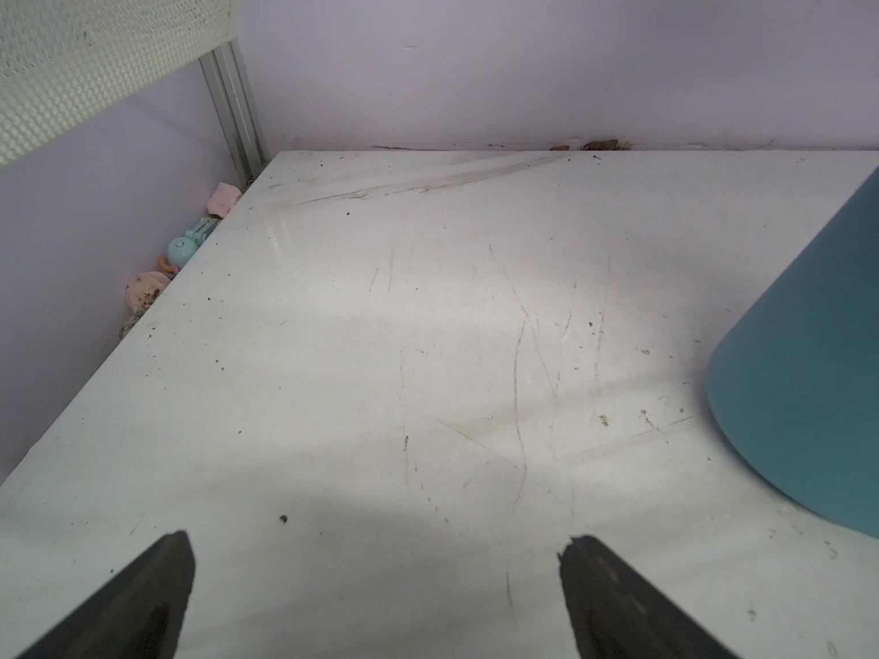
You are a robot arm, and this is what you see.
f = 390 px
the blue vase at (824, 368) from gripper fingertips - 0.149 m
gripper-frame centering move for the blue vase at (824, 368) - 0.140 m right / 0.025 m up
